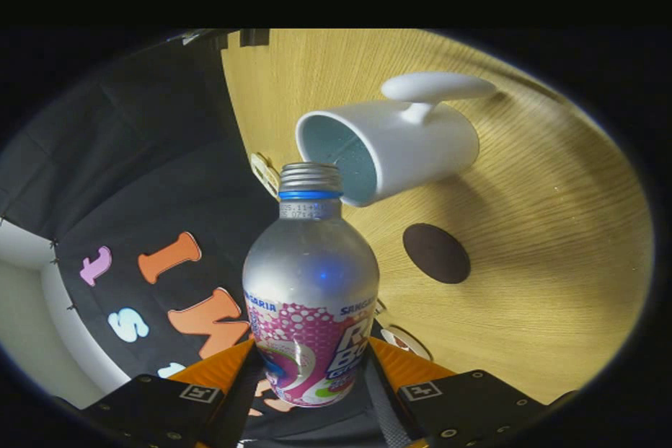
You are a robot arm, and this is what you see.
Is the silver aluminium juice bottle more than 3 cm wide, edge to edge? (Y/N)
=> Y.
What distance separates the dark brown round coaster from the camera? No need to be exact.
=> 19 cm.
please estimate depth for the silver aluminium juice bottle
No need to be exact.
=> 9 cm.
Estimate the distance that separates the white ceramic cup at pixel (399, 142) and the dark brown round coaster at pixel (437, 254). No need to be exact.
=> 14 cm.
